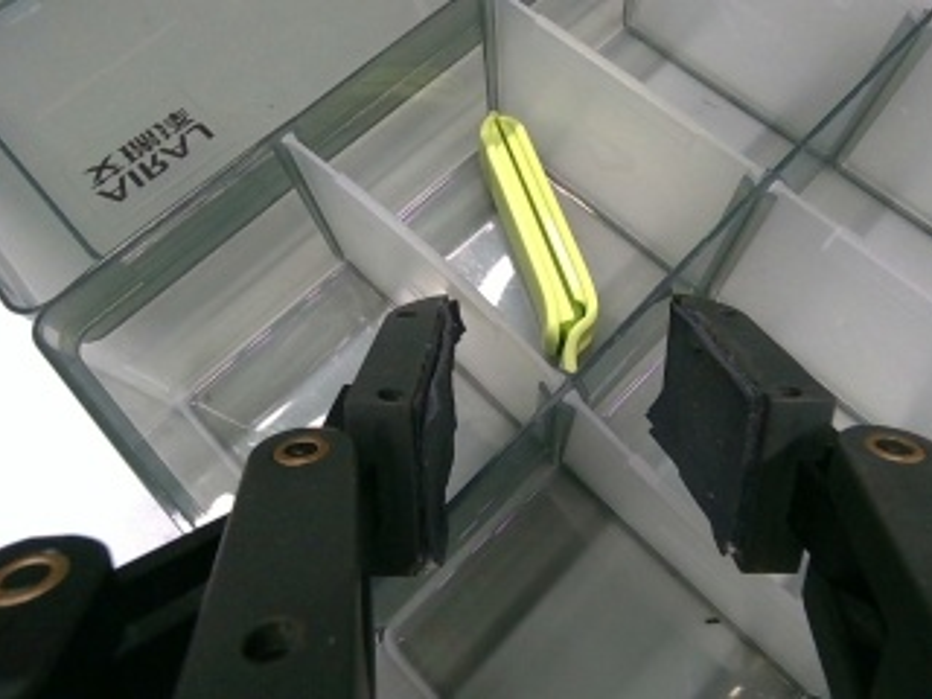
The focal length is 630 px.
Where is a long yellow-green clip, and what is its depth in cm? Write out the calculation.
Position in the image: (543, 243)
Edge pixels: (513, 248), (568, 230)
Size in the image = sqrt((568 - 513)^2 + (248 - 230)^2) = 58 px
True size: about 1.2 cm
Depth = focal length * true size / size in the image = 630 * 1.2 / 58 = 13.0 cm
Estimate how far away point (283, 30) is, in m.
0.169
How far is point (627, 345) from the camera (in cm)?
9.6
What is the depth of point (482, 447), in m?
0.127
